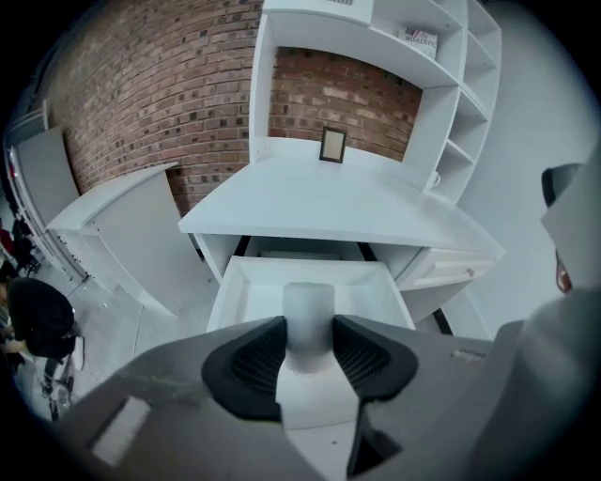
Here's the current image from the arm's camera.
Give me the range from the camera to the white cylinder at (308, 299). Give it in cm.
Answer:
10.0
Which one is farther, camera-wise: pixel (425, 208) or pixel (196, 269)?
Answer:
pixel (196, 269)
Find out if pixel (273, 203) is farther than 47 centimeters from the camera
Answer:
no
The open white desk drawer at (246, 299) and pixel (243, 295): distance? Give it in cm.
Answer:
1.1
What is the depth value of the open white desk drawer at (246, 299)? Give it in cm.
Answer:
30.1
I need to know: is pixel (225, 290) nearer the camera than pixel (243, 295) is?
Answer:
yes
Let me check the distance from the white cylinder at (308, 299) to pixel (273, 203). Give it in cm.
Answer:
15.2
